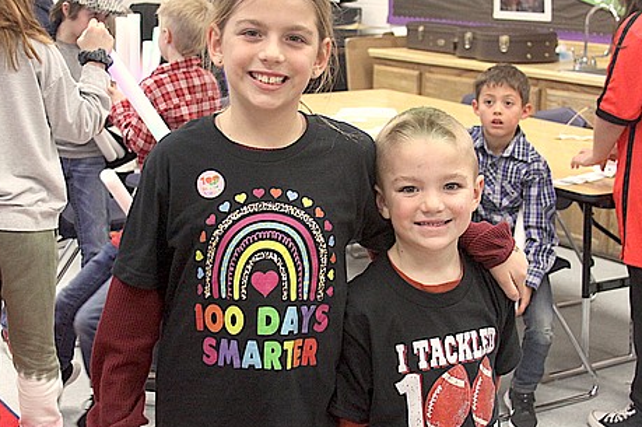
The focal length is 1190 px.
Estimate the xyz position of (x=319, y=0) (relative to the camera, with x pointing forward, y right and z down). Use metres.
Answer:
(1.65, 0.00, -0.29)

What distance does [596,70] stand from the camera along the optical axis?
5.78 m

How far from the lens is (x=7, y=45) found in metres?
2.72

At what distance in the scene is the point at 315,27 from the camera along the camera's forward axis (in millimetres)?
1641

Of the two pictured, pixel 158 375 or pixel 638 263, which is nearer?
pixel 158 375

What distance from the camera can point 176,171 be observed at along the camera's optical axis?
5.31 feet

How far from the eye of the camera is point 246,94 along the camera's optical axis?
62.9 inches

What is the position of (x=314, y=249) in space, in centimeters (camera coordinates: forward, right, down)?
(165, -1, 5)

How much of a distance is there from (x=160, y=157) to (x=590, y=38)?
4.98 meters

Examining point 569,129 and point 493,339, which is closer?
point 493,339

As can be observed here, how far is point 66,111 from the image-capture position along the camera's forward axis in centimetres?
281

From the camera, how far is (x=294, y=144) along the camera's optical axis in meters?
1.66

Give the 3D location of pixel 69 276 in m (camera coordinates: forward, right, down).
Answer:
(5.27, -1.11, 0.28)

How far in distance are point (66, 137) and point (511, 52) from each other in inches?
144

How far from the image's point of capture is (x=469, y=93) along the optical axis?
6.18 meters

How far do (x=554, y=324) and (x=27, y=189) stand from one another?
2426 millimetres

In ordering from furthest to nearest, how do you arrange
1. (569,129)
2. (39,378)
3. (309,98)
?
(309,98), (569,129), (39,378)

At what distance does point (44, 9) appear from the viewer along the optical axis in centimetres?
517

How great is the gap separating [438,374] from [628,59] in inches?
74.1

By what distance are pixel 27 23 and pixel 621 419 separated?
2048 mm

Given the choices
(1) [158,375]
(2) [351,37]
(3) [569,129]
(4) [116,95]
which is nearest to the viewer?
(1) [158,375]

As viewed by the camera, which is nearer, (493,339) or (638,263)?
(493,339)

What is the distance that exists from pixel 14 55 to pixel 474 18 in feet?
15.3
